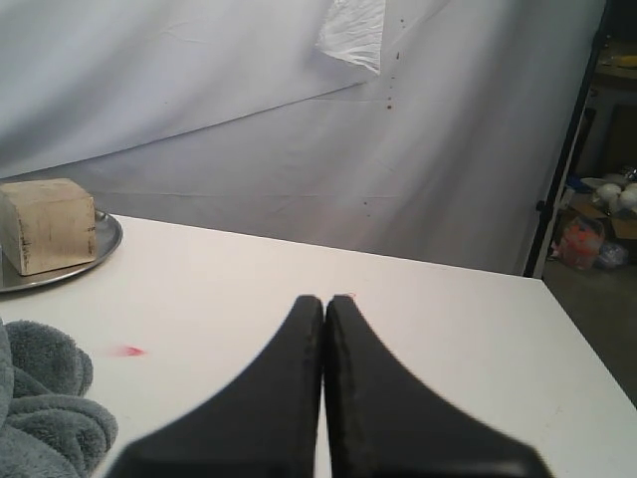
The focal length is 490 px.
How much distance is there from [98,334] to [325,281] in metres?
0.27

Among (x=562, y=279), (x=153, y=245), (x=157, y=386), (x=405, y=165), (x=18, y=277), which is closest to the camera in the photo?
(x=157, y=386)

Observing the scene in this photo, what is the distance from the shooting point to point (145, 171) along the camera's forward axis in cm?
122.0

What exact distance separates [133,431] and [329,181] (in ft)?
3.03

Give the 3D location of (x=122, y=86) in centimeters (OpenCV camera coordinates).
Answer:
(-45.1, -30.9, 114.3)

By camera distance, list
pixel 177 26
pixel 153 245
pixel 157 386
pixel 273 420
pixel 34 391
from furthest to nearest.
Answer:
pixel 177 26, pixel 153 245, pixel 157 386, pixel 34 391, pixel 273 420

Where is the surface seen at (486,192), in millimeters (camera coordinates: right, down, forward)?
(428, -69, 1253)

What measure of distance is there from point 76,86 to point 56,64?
0.06m

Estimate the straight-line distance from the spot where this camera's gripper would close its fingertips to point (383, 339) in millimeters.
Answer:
414

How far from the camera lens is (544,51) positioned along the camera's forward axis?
1142 millimetres

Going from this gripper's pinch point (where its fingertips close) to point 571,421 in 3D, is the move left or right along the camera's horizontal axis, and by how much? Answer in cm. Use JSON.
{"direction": "right", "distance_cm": 22.4}

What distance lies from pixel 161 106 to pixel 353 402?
3.905 feet

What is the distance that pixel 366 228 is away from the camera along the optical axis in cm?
127.8

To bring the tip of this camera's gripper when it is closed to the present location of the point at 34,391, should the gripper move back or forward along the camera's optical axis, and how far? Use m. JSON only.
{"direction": "forward", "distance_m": 0.246}

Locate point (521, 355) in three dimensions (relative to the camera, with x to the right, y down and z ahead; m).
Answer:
(0.216, 0.144, 0.526)

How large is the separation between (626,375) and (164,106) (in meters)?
1.85

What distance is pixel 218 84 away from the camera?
3.772 feet

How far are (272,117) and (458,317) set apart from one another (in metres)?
0.75

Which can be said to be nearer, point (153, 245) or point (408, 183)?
point (153, 245)

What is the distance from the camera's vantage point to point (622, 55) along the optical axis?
11.013ft

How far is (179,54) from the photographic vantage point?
1123mm

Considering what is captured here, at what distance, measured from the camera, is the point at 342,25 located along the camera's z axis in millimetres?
1085

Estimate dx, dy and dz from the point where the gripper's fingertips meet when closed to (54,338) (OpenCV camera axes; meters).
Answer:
(-0.210, 0.060, 0.271)

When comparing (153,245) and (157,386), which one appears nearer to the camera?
(157,386)

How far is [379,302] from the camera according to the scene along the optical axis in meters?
0.59

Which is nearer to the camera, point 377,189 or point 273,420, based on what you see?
point 273,420

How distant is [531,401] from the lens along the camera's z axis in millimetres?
458
